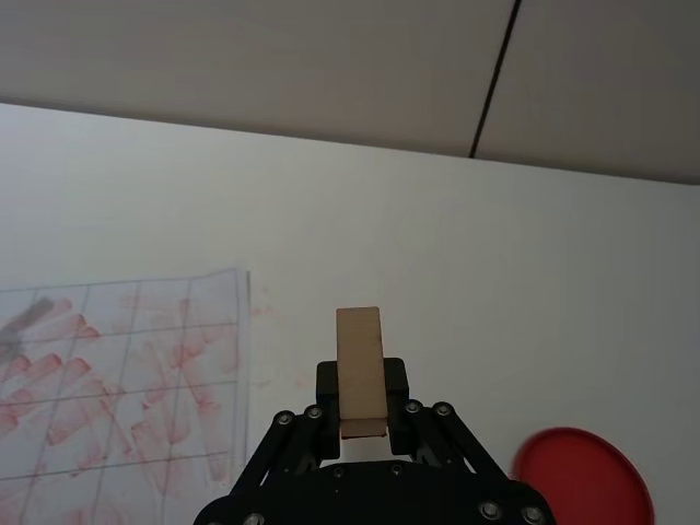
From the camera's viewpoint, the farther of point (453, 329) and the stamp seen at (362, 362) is point (453, 329).
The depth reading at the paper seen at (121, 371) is 0.247 metres.
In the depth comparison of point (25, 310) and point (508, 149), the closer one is point (25, 310).
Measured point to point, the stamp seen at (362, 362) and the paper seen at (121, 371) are 0.161 metres apart.
